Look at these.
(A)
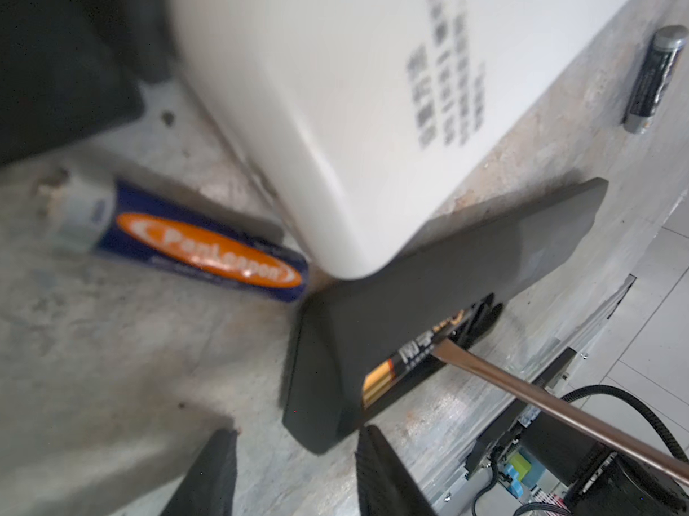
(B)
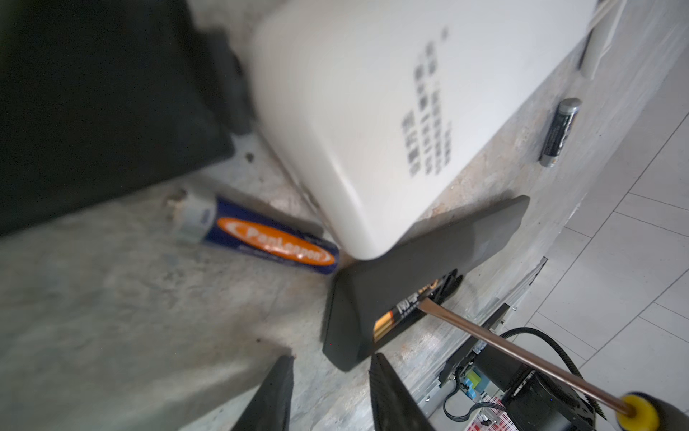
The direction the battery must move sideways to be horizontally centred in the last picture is left.
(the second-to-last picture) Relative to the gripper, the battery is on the right.
